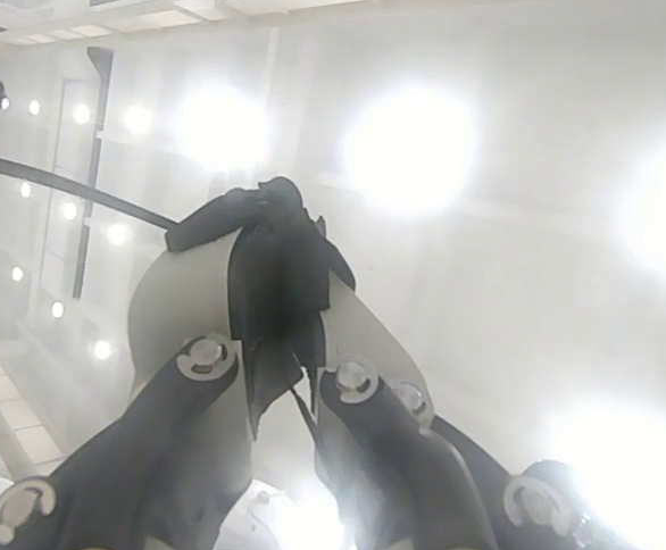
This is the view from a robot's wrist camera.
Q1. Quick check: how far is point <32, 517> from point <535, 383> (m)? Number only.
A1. 5.01

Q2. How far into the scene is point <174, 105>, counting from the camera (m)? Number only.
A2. 5.54

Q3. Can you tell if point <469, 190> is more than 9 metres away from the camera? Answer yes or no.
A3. No.

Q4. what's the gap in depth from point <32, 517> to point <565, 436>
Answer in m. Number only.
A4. 4.58

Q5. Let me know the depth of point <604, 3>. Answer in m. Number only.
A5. 4.02

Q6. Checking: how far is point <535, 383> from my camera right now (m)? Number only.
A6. 4.66

